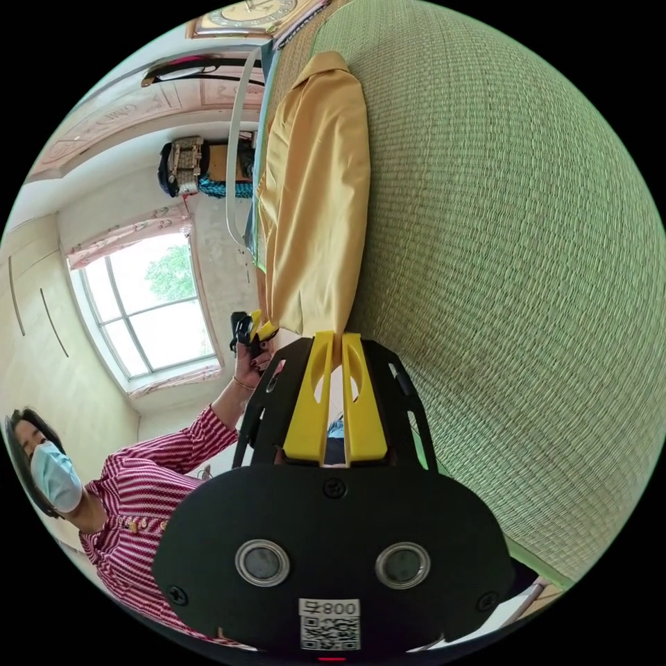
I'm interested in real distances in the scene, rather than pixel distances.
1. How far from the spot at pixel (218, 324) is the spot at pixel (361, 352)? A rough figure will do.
3.8 m
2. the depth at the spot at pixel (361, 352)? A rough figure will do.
0.1 m
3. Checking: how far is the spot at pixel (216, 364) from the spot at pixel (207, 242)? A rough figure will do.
2.2 m
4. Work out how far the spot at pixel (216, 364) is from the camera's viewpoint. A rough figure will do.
3.4 m
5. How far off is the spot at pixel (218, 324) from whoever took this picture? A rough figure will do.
3.2 m
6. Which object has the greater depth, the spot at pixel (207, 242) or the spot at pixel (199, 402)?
The spot at pixel (199, 402)
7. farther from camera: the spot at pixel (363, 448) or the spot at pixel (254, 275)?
The spot at pixel (254, 275)
